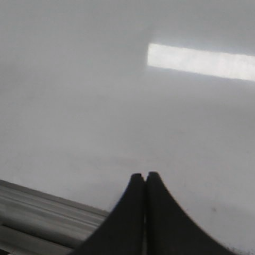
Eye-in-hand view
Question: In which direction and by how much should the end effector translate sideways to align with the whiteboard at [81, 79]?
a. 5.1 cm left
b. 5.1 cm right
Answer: a

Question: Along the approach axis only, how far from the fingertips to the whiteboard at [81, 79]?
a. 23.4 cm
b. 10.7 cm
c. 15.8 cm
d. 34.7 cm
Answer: b

